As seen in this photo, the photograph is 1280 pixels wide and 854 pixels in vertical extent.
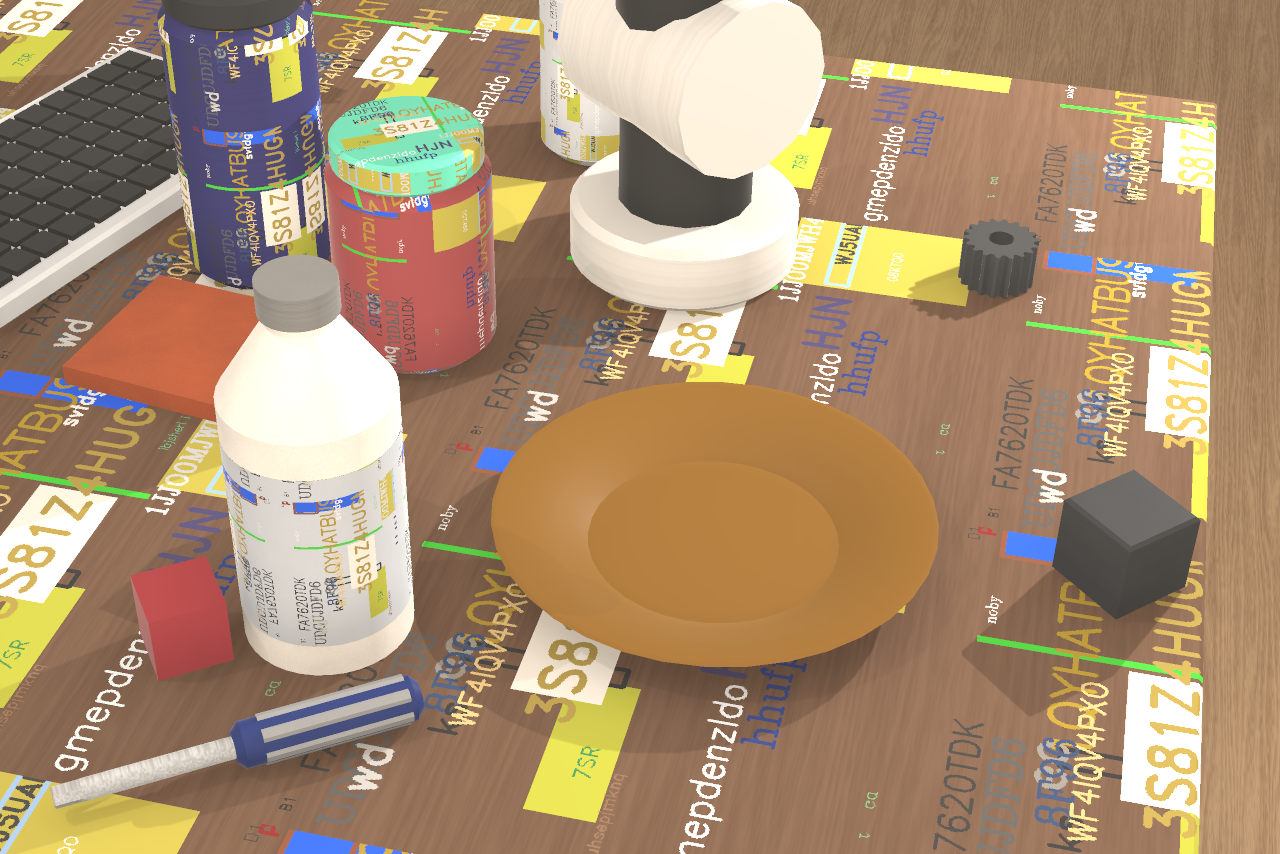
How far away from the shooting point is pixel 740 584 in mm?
818

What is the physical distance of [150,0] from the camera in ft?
4.093

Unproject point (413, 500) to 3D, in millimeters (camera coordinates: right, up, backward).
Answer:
(-96, -31, -863)

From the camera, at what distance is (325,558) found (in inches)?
29.26

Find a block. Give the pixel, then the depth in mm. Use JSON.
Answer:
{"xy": [1125, 543], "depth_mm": 790}

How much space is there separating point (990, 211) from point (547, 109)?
240 mm

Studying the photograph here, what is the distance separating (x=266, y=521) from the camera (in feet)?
2.413

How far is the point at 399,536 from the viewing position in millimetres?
765

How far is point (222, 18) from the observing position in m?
0.901

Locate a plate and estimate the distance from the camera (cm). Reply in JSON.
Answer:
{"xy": [714, 524], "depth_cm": 84.8}

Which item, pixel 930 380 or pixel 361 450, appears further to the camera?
pixel 930 380

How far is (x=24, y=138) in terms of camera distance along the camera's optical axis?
1.073 metres

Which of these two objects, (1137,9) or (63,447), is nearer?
(63,447)

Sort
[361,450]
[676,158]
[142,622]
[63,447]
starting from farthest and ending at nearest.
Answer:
1. [676,158]
2. [63,447]
3. [142,622]
4. [361,450]

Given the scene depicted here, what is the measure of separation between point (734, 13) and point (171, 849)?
43.4cm

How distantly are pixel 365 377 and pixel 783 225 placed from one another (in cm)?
32.0

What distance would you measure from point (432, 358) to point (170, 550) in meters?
0.157

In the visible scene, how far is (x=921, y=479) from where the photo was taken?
2.794 feet

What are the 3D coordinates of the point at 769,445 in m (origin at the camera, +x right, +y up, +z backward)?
(0.056, -0.008, -0.884)
